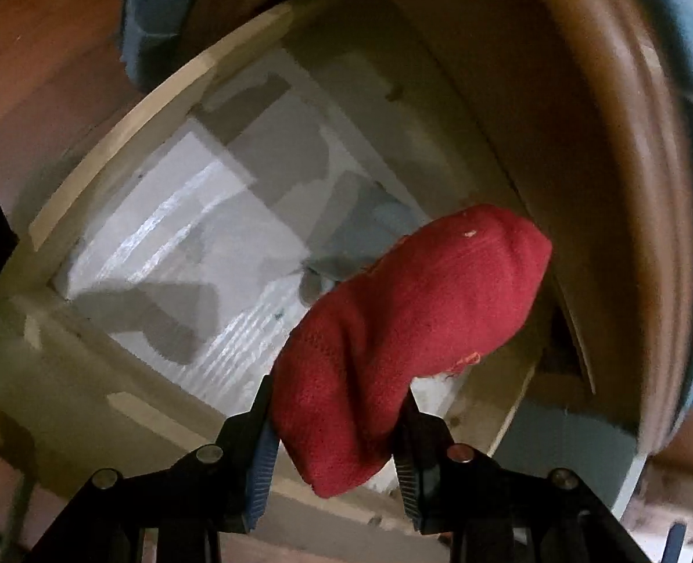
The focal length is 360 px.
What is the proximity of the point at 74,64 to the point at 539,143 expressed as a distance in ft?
1.800

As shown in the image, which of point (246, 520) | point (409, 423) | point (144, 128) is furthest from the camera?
point (144, 128)

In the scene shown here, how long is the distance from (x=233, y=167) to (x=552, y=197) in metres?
0.182

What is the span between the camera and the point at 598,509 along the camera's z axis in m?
0.052

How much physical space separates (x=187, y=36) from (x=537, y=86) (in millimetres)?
209

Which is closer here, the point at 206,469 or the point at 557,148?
the point at 206,469

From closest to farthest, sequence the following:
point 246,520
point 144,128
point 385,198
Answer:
point 246,520 < point 144,128 < point 385,198

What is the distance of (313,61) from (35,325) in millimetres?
248

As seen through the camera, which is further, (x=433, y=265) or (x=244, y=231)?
(x=244, y=231)

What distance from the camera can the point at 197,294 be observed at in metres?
0.205

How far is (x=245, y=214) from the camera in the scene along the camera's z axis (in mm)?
219

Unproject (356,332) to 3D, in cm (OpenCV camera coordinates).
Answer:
(0.3, 1.4, 10.2)

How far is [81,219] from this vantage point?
137 mm

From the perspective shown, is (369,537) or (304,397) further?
(369,537)

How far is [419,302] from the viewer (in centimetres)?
9.9

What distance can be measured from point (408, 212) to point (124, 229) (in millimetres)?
217

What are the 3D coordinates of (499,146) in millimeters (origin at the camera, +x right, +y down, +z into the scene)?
(67, -59, 139)

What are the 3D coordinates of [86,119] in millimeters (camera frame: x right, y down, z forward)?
(-337, -217, 342)

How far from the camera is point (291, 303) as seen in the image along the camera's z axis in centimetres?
24.2

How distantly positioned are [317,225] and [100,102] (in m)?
0.380

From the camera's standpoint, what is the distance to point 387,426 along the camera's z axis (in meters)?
0.094

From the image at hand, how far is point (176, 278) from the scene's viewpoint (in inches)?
7.74

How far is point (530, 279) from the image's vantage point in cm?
10.7
